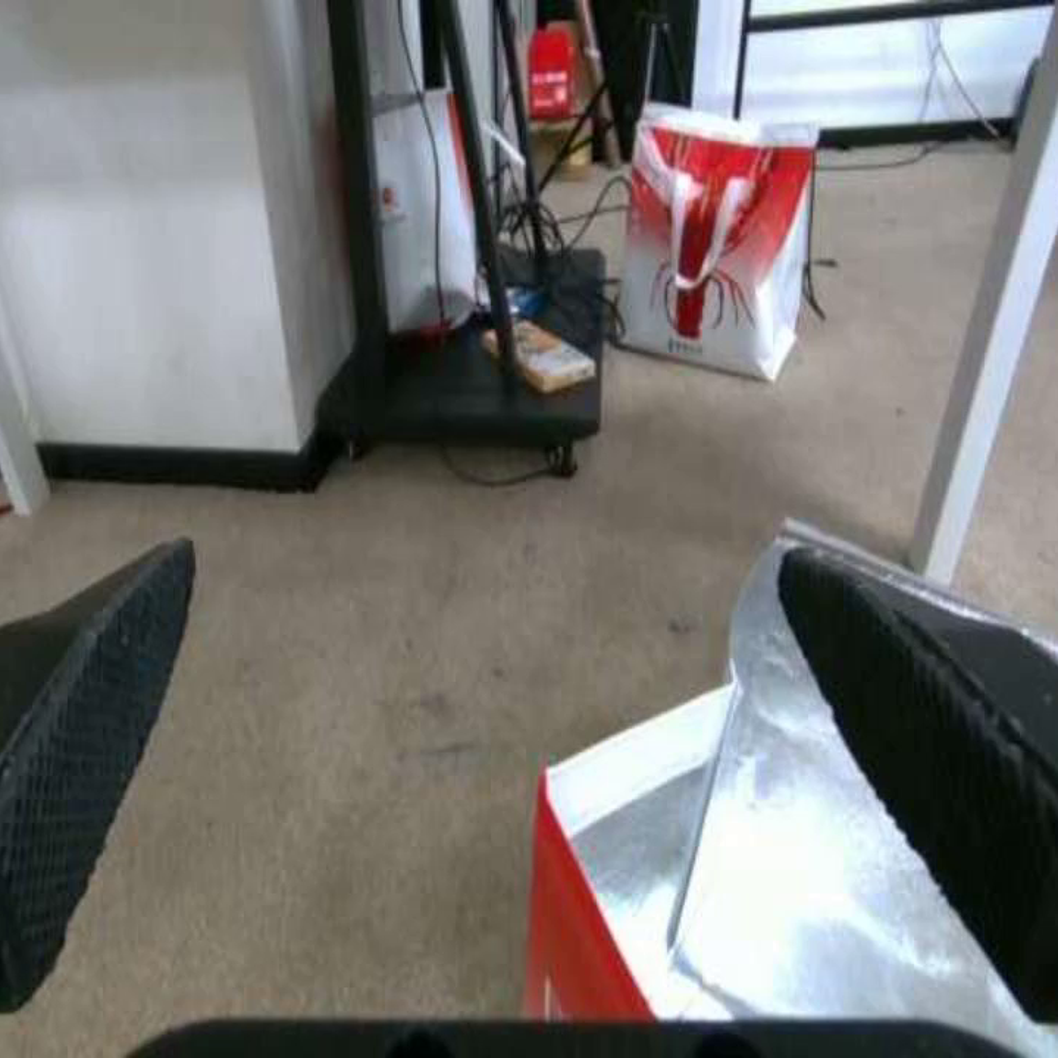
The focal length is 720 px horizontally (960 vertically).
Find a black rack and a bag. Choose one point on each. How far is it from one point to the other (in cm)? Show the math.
Black rack: pixel (437, 394), depth: about 105.1 cm
Bag: pixel (716, 225), depth: about 112.0 cm
Offset in the image plane: about 48.9 cm
Depth offset = 112.0 - 105.1 = 6.9 cm
Straight-line distance = sqrt(offset in the image plane^2 + depth offset^2) = sqrt(48.9^2 + 6.9^2) = 49.4 cm
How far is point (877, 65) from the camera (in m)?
2.37
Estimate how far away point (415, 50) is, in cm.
119.6
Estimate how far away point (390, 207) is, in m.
1.04
